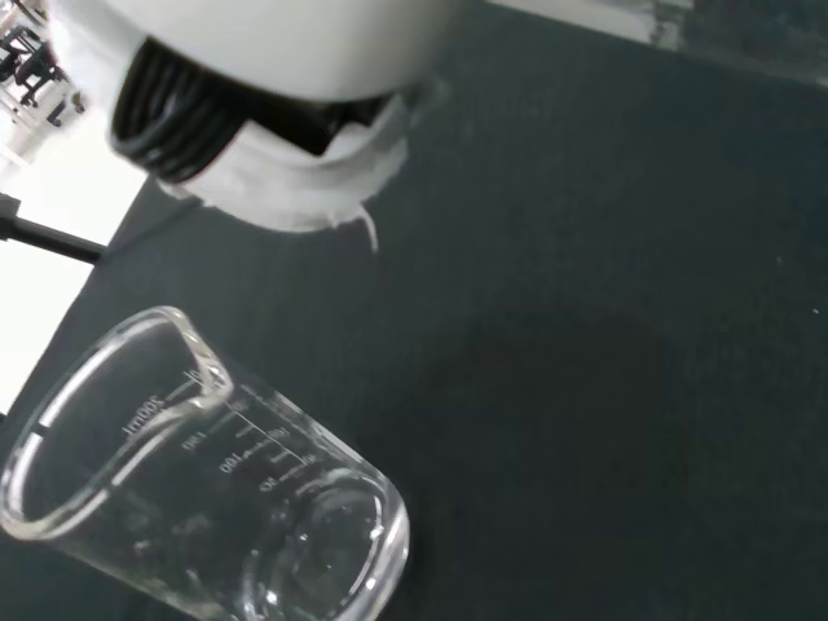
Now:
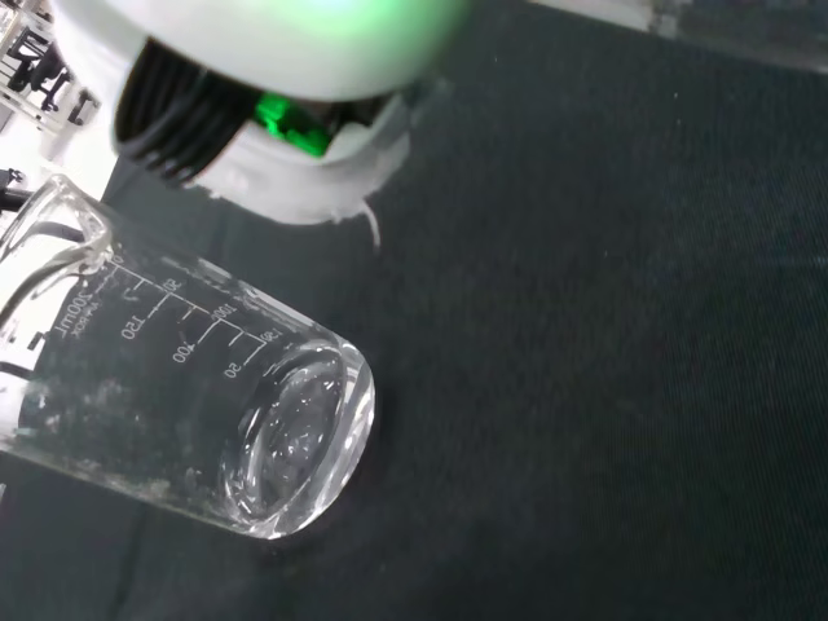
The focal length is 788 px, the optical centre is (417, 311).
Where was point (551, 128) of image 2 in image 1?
[602, 321]
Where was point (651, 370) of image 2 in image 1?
[689, 586]
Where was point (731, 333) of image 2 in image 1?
[765, 570]
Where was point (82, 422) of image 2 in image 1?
[166, 548]
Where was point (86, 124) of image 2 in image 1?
[64, 126]
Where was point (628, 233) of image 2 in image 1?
[672, 446]
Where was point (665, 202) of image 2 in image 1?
[709, 427]
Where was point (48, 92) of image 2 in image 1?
[31, 87]
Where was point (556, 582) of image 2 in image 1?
out of view
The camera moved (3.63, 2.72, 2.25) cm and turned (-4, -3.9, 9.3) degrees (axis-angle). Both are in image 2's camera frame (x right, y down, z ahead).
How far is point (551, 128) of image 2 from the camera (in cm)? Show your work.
In image 1: (602, 321)
Lens distortion: small
With the camera's turn undone = (602, 321) rotated by (4, 3.9, -9.3) degrees = (655, 231)
Disparity in x = 655 - 551 = 104 px
Pixels from centre = 655 - 417 = 238 px
Depth = (focal length × move right - pixels from centre × move ahead) / disparity = (788 × 3.63 - 238 × 2.25) / 104 = (2860.44 - 535.5) / 104 = 2324.94 / 104 = 22.4 cm
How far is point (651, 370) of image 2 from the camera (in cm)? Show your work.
In image 1: (689, 586)
Lens distortion: small
With the camera's turn undone = (689, 586) rotated by (4, 3.9, -9.3) degrees = (782, 481)
Disparity in x = 782 - 651 = 131 px
Pixels from centre = 782 - 417 = 365 px
Depth = (focal length × move right - pixels from centre × move ahead) / disparity = (788 × 3.63 - 365 × 2.25) / 131 = (2860.44 - 821.25) / 131 = 2039.19 / 131 = 15.6 cm
